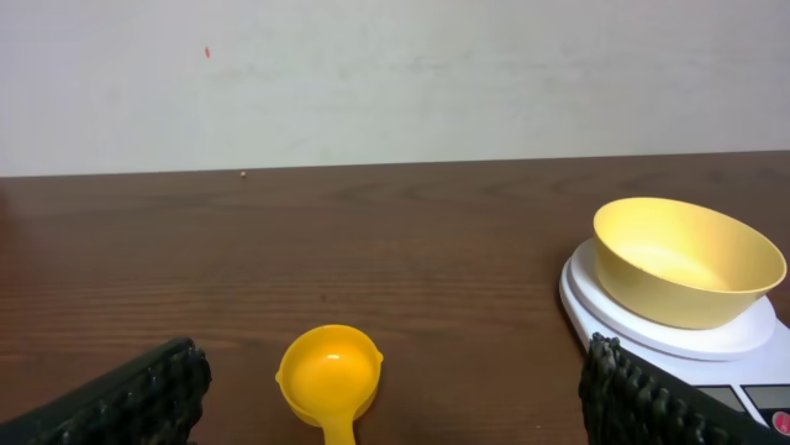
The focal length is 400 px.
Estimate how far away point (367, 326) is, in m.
0.328
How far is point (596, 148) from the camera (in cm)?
61.9
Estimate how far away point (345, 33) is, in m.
0.512
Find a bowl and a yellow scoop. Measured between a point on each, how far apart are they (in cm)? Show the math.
Bowl: at (686, 265), depth ≈ 32.3 cm
Yellow scoop: at (330, 366), depth ≈ 28.2 cm
Difference across the image ≈ 29.0 cm
Depth difference = 32.3 - 28.2 = 4.1 cm
Distance = √(difference across the image² + depth difference²) = √(29.0² + 4.1²) = 29.3 cm
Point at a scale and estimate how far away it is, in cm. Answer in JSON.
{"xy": [728, 359], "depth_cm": 26.5}
